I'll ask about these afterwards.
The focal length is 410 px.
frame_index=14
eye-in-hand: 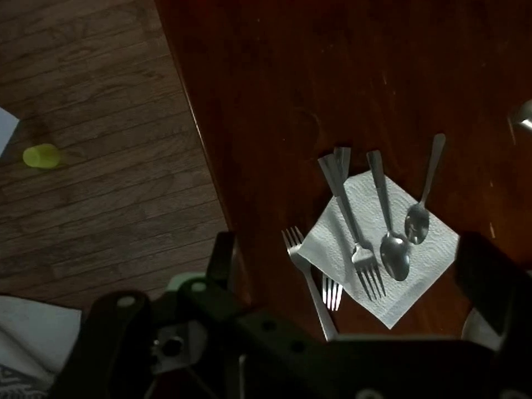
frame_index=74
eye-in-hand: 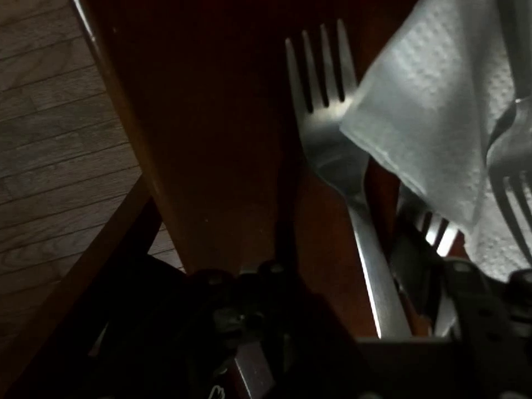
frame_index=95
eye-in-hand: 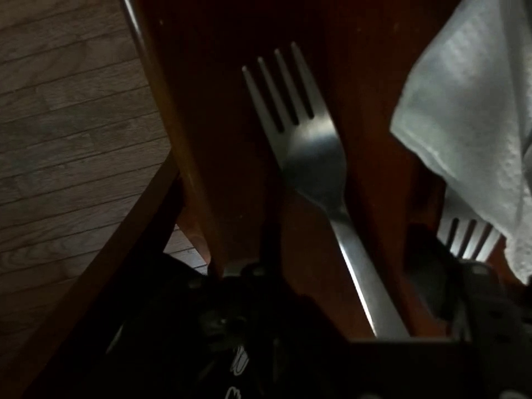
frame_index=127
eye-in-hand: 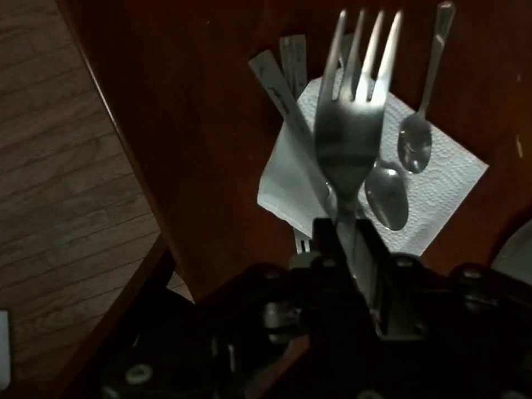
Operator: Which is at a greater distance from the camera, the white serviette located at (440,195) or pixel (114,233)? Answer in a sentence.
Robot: That's pixel (114,233).
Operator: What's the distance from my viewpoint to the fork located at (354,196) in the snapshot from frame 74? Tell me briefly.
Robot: 6.3 inches or so.
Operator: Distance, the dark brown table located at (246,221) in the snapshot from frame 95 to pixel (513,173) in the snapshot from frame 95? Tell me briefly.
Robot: Best guess: 4.2 inches.
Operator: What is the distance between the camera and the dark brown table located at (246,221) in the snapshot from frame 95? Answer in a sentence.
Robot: That's 6.8 inches.
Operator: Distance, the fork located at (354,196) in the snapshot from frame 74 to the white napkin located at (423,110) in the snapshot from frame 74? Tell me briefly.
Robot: ~1.6 inches
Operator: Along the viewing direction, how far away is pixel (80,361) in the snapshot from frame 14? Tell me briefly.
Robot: Depth: 3.4 inches.
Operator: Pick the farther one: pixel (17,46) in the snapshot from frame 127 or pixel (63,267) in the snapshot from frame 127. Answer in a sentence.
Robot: Pixel (63,267) in the snapshot from frame 127 sits farther back.
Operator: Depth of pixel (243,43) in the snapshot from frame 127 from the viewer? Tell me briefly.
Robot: Estimated at 12.3 inches.
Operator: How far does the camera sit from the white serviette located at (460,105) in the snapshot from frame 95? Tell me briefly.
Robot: Depth: 5.7 inches.
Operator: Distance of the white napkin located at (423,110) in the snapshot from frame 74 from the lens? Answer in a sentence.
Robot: That's 5.5 inches.
